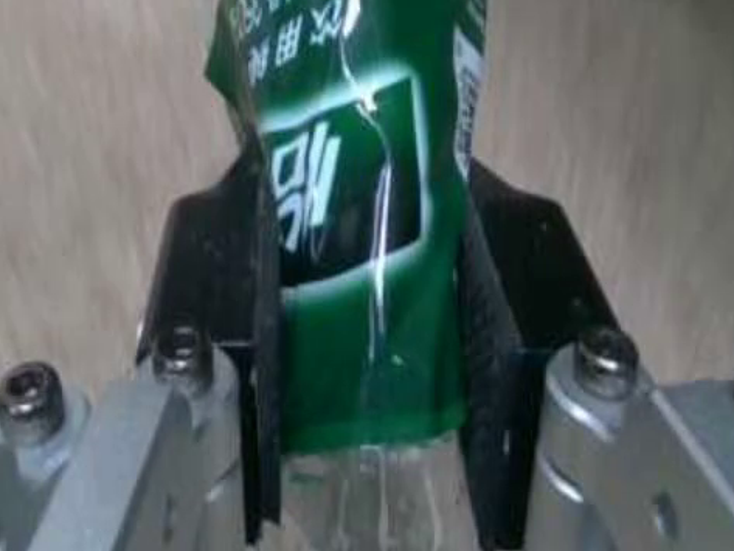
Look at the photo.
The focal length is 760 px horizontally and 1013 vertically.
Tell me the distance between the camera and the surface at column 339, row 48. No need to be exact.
It's 0.11 m away.
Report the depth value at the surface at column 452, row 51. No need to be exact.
The surface at column 452, row 51 sits about 0.12 m away.
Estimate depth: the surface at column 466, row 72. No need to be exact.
Somewhere near 0.12 m.
